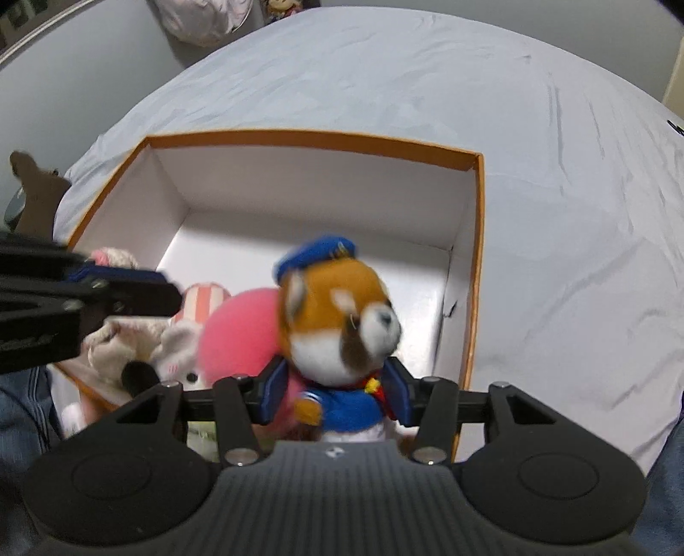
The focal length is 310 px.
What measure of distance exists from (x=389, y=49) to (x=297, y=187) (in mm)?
529

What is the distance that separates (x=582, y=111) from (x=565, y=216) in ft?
1.180

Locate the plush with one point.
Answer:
(338, 317)

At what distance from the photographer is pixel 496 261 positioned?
0.945 ft

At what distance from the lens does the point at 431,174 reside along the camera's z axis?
0.701 feet

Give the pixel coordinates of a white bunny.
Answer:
[171,342]

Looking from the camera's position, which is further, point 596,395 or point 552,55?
point 552,55

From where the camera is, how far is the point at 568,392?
0.708 feet

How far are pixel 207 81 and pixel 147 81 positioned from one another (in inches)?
43.13

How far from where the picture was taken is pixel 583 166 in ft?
1.125

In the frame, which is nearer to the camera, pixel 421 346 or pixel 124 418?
pixel 124 418

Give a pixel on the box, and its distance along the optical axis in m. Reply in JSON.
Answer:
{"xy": [316, 137], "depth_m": 0.216}

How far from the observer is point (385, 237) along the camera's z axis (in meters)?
0.285

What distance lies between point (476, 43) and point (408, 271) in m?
0.750

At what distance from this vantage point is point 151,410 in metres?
0.073

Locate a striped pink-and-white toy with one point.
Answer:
(205,300)

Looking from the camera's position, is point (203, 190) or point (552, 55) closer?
point (203, 190)

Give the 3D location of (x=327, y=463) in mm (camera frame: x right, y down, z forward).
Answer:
(-2, 34, 53)

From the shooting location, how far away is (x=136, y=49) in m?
0.999

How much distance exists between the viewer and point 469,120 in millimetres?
398

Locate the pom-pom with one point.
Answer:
[240, 329]

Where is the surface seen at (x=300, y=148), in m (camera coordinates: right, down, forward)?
(-0.027, -0.104, 0.227)
